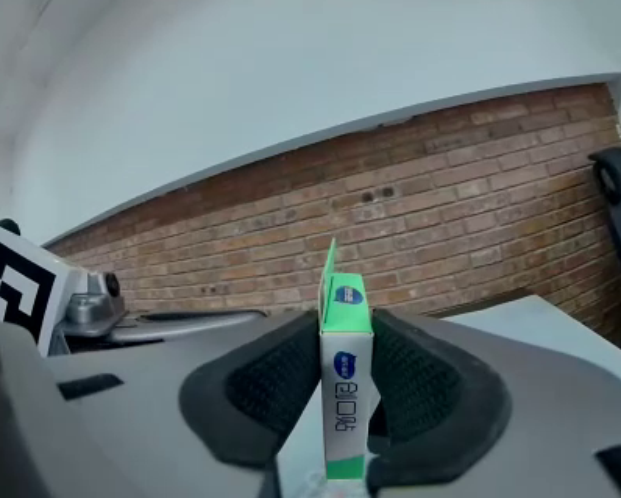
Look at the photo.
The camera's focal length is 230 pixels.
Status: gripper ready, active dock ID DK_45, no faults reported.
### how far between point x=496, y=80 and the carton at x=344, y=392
around 80.6 cm

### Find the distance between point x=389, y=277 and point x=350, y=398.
around 70.3 cm

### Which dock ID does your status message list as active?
Dock ID DK_45

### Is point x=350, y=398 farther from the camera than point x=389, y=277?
no

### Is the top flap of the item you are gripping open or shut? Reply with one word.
Open

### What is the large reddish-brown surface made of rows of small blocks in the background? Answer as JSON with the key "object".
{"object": "brick wall"}

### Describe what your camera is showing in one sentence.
A gripper's two dark, textured fingers are holding a small green and white carton with its top flap up, in front of a brick wall with a white surface above it.

